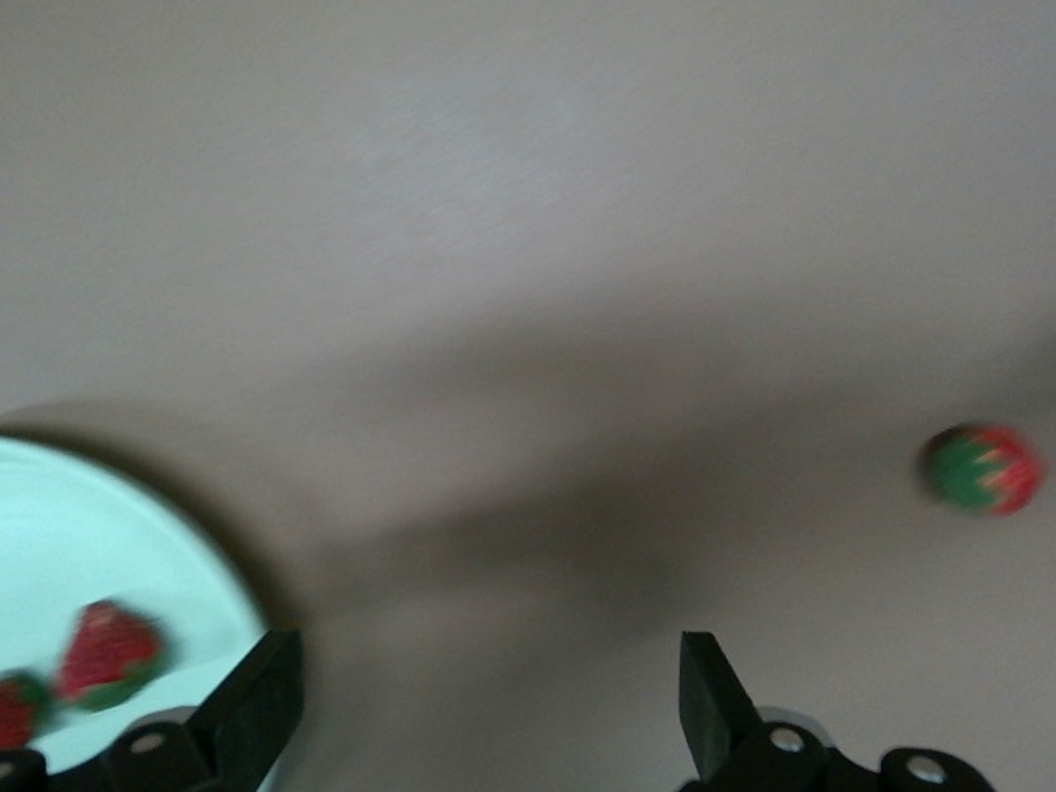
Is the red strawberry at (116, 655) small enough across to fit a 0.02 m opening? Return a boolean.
false
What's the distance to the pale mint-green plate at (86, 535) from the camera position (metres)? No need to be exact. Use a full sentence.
The distance from the camera to the pale mint-green plate at (86, 535) is 0.24 m.
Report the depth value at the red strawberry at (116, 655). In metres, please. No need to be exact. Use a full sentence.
In camera coordinates, the red strawberry at (116, 655) has a depth of 0.23 m.
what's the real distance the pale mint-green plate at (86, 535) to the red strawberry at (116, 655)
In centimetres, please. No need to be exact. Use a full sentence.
The distance of the pale mint-green plate at (86, 535) from the red strawberry at (116, 655) is about 5 cm.
